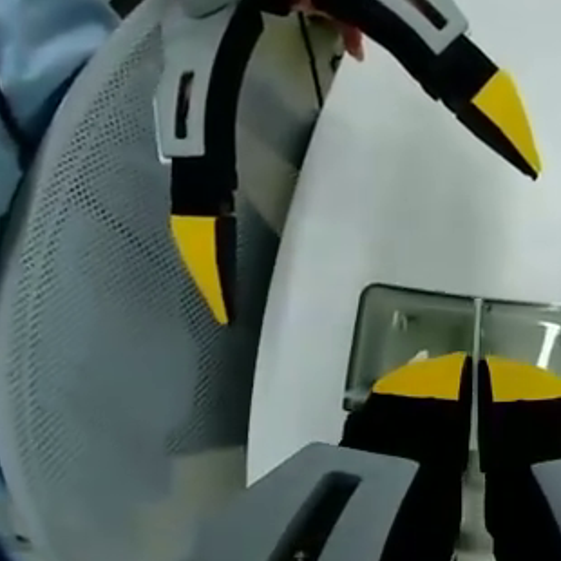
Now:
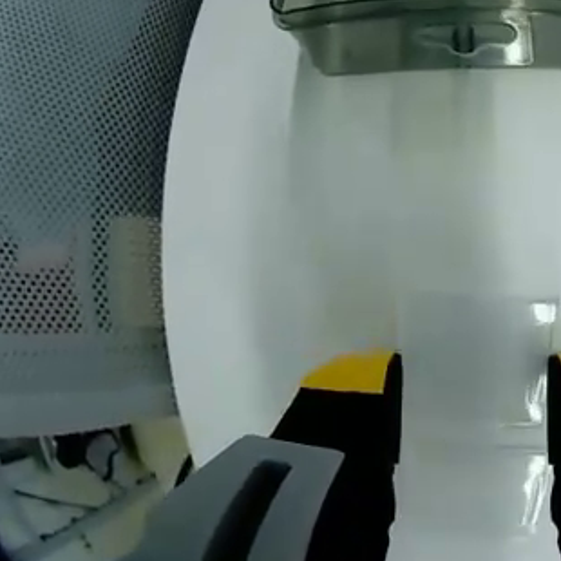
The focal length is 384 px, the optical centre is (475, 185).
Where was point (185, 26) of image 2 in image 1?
[233, 387]
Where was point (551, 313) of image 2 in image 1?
out of view
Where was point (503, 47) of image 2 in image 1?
out of view
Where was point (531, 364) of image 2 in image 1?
out of view
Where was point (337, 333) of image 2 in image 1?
out of view
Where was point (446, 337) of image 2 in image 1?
out of view
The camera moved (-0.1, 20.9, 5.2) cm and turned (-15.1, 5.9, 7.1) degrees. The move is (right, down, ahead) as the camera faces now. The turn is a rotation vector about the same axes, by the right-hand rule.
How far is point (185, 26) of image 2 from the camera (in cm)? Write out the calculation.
In image 1: (233, 387)
Lens distortion: too large to triangulate
Estimated depth ≈ 17.1 cm
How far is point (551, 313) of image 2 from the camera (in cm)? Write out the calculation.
In image 1: out of view, so can't triangulate
Estimated depth ≈ 12.4 cm
